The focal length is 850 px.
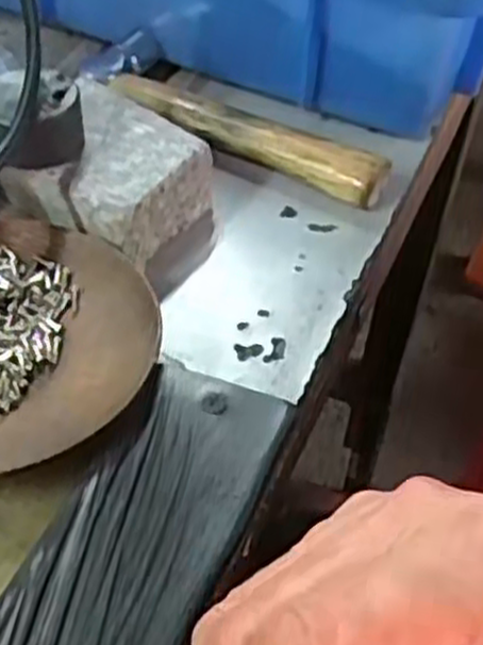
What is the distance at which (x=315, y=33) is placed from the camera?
1.231 feet

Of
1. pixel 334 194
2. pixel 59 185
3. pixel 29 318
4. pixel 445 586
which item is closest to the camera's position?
pixel 445 586

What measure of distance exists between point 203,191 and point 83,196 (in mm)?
55

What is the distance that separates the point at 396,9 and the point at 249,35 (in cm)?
8.6

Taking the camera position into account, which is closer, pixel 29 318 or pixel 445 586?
pixel 445 586

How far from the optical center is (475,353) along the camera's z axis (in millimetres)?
1326

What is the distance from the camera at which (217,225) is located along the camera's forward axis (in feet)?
1.162

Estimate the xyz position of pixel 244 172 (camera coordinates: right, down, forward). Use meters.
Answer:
(0.001, -0.063, 0.376)

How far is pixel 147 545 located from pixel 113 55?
0.265m

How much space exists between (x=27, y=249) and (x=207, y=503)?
0.128 meters

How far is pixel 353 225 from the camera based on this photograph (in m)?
0.353

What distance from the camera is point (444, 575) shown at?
0.144 metres

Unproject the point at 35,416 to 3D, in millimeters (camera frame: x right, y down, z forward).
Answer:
(-64, 30, 259)

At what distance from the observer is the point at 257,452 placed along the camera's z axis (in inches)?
9.84

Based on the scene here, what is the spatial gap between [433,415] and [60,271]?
45.31 inches

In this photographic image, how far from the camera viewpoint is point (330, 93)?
39.8 centimetres

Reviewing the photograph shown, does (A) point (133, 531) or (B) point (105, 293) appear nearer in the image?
(A) point (133, 531)

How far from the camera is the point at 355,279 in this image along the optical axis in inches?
13.06

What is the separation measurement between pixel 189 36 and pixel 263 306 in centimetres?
17.9

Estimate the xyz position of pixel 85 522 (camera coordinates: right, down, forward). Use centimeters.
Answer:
(-4.4, 5.6, 23.0)

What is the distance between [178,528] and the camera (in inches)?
9.09

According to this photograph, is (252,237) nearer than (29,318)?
No

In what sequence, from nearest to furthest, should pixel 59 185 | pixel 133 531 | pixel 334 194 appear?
pixel 133 531, pixel 59 185, pixel 334 194
